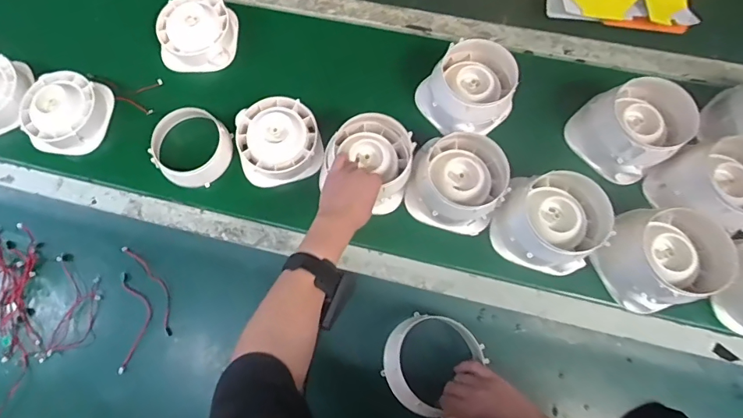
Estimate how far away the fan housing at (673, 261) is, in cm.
62.0
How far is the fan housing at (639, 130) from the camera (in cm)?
68.6
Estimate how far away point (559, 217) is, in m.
0.598
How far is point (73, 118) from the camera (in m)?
0.739
